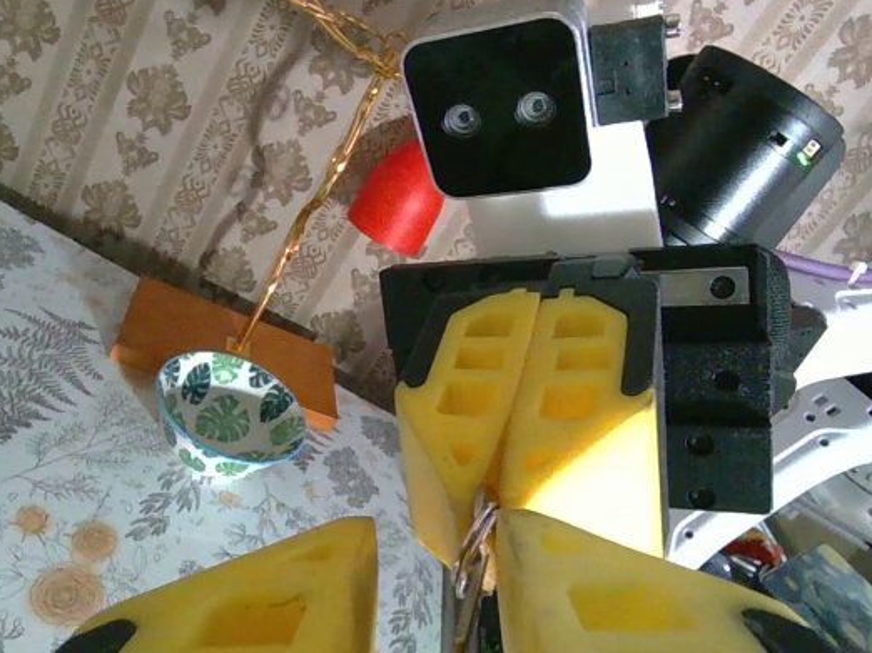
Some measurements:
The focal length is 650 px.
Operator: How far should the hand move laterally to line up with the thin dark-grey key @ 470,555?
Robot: Roughly 0.5 cm right.
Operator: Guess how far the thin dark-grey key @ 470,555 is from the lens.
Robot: 9.8 cm from the camera.
